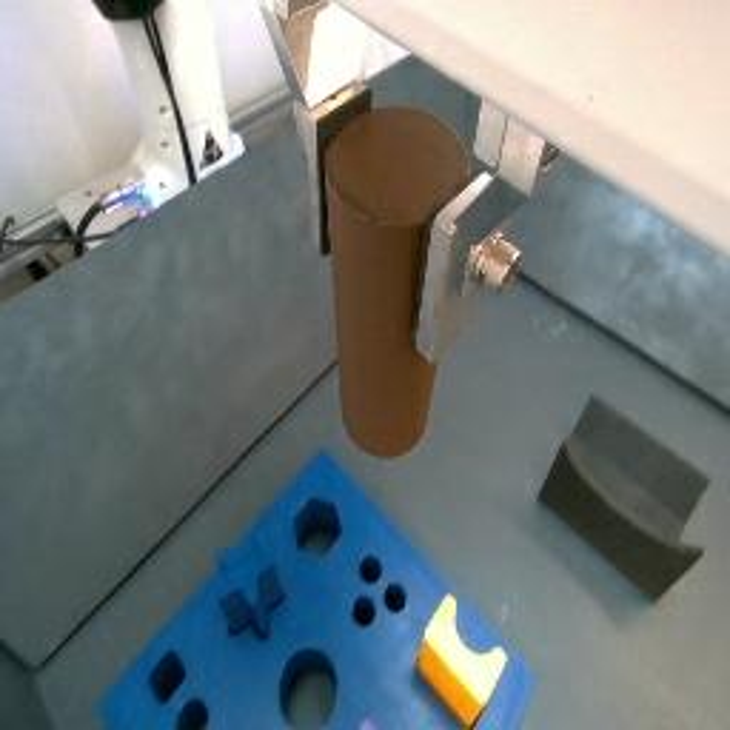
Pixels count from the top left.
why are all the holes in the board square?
they aren't, they're different shapes

camera to the surface at <446, 152> distance pls
Roughly is fine.
I'd say 132 mm.

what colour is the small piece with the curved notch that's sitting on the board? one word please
yellow

Range to the fixture located at <628, 491>? Roughly is fine.
Depth: 455 mm.

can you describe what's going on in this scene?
a metal gripper is holding a brown cylinder over a grey work area with low grey walls. below it is a blue board with holes of different shapes and a yellow piece on it, and a dark grey block with a curved top sits off to the right. part of a white robot arm is visible in the background at the upper left.

how far away is the board located at <300, 614> from the camera in this shot
Roughly is fine.
Roughly 352 mm.

